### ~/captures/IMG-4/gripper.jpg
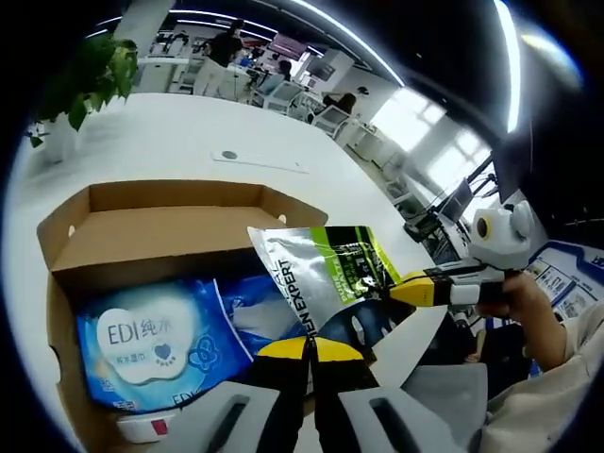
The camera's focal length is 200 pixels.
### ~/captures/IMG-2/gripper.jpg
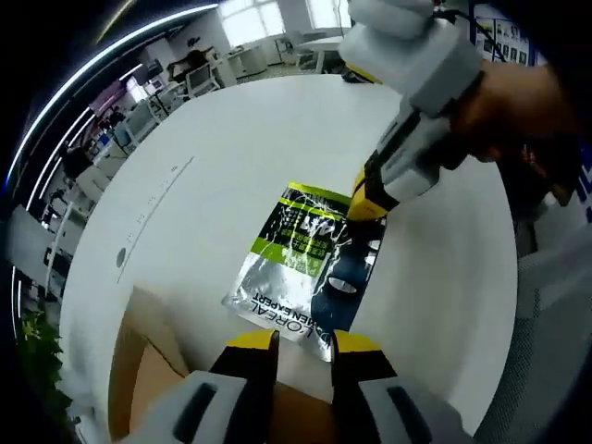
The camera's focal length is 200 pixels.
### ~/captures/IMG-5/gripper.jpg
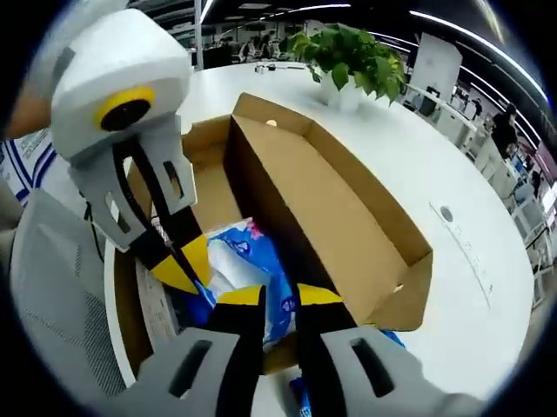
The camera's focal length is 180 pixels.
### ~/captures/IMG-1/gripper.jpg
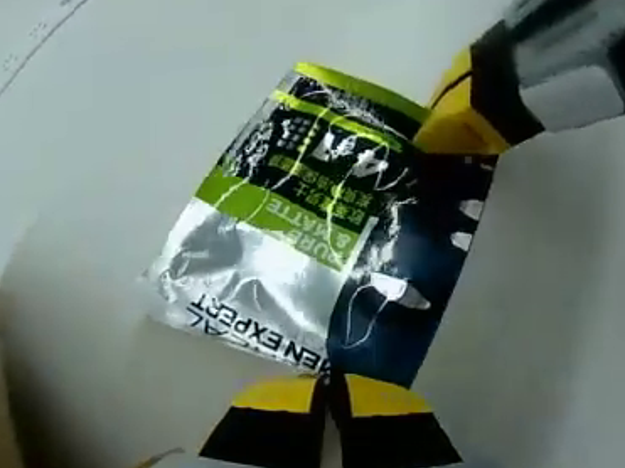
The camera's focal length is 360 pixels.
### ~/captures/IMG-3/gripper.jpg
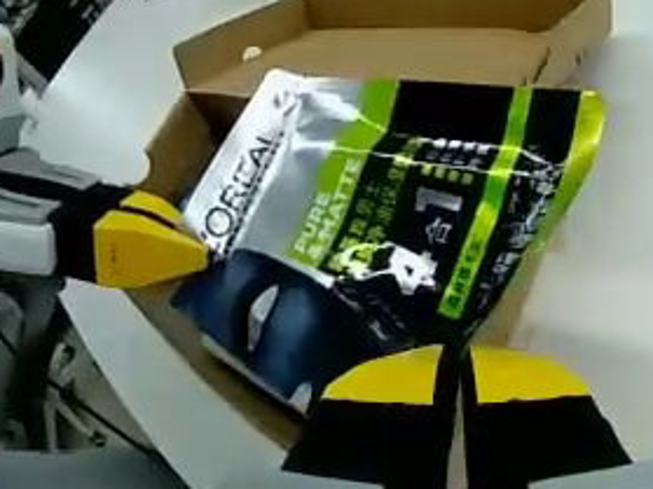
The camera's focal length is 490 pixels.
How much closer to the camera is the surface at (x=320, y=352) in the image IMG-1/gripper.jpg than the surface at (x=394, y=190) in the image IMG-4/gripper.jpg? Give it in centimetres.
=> 219.4 cm.
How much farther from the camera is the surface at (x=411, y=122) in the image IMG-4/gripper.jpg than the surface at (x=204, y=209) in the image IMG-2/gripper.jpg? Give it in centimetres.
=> 347.0 cm.
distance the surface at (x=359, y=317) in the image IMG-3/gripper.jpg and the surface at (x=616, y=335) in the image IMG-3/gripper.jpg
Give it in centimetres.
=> 13.7 cm.
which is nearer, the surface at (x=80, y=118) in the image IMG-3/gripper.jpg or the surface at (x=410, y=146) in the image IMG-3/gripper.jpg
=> The surface at (x=410, y=146) in the image IMG-3/gripper.jpg.
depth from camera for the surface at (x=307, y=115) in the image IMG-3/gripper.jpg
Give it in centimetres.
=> 19.5 cm.
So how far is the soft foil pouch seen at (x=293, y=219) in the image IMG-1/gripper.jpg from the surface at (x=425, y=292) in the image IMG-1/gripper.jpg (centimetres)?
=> 6.2 cm.
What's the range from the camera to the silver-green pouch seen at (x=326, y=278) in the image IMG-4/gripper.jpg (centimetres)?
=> 15.7 cm.
